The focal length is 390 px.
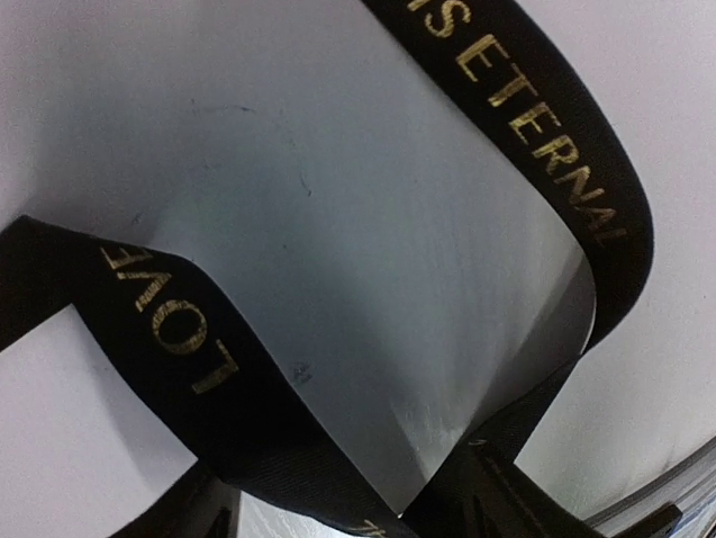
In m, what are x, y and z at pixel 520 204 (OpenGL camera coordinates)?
(0.039, 0.015, -0.086)

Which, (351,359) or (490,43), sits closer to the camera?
(490,43)

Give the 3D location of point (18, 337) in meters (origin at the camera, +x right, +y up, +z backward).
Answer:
(-0.092, -0.019, -0.076)

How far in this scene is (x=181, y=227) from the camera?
76 mm

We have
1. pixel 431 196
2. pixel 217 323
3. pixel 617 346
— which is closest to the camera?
pixel 217 323

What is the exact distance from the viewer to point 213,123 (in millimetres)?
71

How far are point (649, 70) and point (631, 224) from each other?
1.93 inches

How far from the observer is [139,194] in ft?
0.24

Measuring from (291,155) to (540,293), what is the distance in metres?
0.07

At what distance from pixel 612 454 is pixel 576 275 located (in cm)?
9.5

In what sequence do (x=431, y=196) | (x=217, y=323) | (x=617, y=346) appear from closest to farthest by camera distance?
(x=217, y=323) → (x=431, y=196) → (x=617, y=346)

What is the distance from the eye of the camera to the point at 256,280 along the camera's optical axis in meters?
0.08

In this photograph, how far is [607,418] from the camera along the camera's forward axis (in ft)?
0.39

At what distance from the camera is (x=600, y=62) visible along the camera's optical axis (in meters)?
0.08

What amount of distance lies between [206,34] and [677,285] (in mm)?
158

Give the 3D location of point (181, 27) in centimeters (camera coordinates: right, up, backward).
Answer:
(-3.6, 5.0, -6.4)

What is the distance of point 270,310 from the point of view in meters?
0.09

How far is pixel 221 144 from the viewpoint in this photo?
0.239 ft

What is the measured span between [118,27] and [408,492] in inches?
5.89

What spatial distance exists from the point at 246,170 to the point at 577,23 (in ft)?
0.29

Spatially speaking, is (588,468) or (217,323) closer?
(217,323)

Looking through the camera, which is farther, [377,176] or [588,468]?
[588,468]

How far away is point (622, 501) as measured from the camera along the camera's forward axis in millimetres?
145
